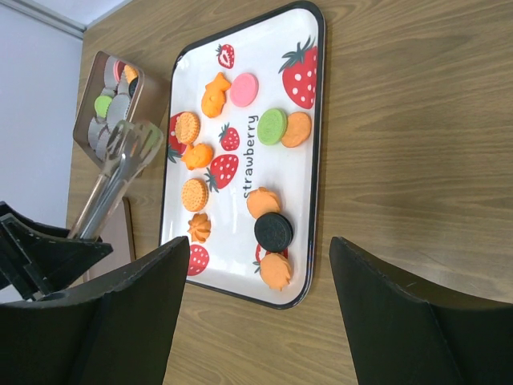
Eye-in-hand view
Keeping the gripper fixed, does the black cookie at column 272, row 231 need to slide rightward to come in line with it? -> No.
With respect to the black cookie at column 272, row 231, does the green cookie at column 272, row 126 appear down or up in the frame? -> Up.
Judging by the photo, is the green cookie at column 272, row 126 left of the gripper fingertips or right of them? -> Right.
